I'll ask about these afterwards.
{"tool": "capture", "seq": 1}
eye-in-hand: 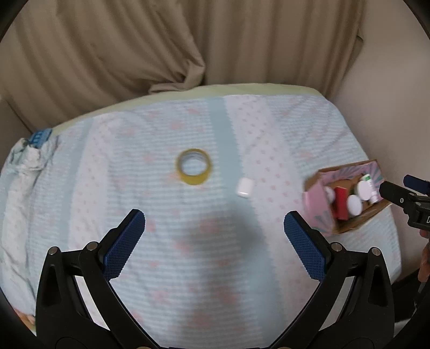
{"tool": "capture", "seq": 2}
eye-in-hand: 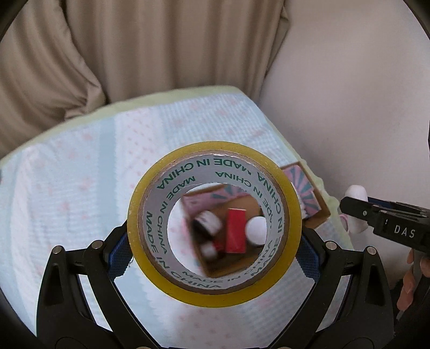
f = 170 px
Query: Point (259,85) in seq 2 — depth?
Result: approximately 803 mm
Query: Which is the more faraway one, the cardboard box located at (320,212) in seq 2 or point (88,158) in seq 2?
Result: point (88,158) in seq 2
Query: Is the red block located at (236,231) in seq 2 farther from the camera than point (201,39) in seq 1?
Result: no
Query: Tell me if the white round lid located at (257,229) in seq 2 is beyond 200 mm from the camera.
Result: yes
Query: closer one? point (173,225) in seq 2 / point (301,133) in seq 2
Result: point (173,225) in seq 2
